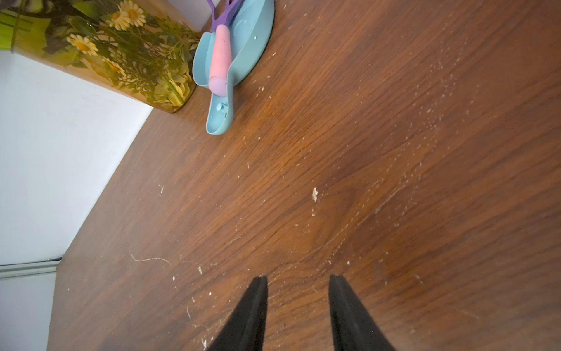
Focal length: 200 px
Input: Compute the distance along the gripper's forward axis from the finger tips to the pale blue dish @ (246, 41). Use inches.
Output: About 8.1 in.
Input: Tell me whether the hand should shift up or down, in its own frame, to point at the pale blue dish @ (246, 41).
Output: Up.
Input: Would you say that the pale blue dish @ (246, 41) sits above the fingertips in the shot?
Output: Yep.
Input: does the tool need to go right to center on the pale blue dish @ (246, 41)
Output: Nope.
